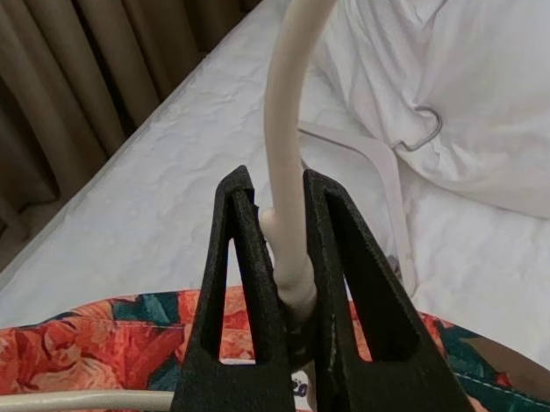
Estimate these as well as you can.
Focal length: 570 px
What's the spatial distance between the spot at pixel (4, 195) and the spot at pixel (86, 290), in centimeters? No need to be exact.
90 centimeters
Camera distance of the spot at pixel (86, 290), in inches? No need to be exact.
37 inches
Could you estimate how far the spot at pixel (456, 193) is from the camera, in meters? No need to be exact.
0.98 meters
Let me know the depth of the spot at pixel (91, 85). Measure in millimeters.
1653 millimeters
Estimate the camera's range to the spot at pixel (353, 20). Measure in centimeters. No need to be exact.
107 centimeters
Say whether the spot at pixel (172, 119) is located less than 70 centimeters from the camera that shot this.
no
